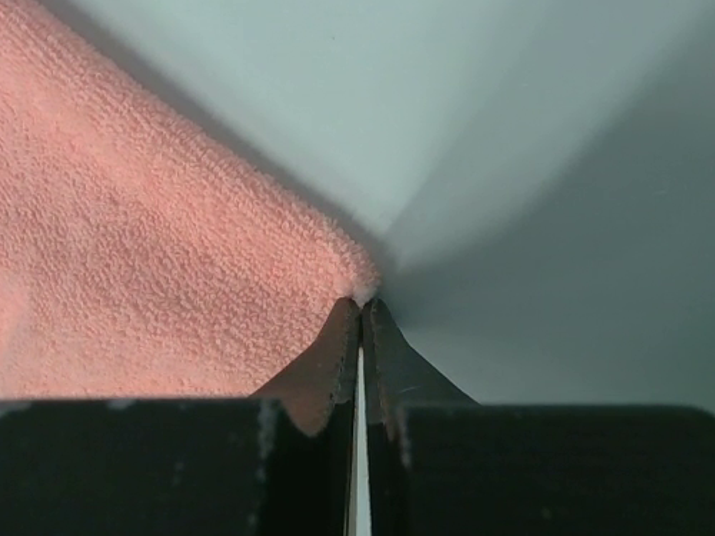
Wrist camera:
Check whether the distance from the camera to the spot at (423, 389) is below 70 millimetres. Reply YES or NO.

NO

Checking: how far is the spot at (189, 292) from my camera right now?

164 millimetres

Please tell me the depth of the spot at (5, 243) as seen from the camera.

187 millimetres

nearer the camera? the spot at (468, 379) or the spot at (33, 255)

the spot at (468, 379)

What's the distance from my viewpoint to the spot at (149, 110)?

159 millimetres

